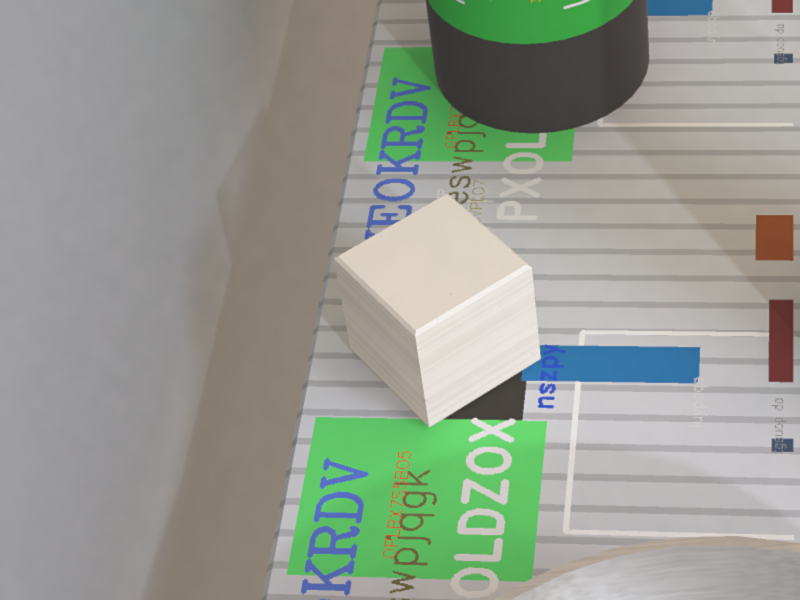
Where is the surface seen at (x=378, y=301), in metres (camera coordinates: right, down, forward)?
(-0.006, 0.000, 0.671)

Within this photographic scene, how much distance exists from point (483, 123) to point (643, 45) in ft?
0.201

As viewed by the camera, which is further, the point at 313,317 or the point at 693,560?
the point at 313,317

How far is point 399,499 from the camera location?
672 mm

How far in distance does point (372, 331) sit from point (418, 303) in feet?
0.089

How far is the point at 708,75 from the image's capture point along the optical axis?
78.7cm

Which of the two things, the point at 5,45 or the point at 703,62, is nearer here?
the point at 5,45

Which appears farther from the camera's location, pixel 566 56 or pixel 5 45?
pixel 566 56

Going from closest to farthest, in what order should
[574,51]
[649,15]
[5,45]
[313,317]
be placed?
[5,45]
[574,51]
[649,15]
[313,317]

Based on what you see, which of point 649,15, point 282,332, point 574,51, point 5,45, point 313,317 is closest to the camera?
point 5,45

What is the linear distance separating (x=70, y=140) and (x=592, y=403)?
181mm

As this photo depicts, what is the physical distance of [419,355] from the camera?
0.666 meters

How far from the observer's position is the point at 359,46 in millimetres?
1051

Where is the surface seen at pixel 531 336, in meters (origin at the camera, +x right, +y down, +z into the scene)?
(0.040, 0.011, 0.693)

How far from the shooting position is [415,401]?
68.8 centimetres

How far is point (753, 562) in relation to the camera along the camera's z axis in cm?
58.9

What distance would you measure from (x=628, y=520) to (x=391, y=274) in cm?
10.1

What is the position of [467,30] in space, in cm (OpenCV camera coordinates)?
(2.2, -9.0, 75.4)

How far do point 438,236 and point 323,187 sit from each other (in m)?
0.288

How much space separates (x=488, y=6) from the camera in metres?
0.740

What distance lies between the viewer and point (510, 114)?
2.534 ft

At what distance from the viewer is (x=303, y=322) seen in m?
0.930

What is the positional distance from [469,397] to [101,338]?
0.117 metres
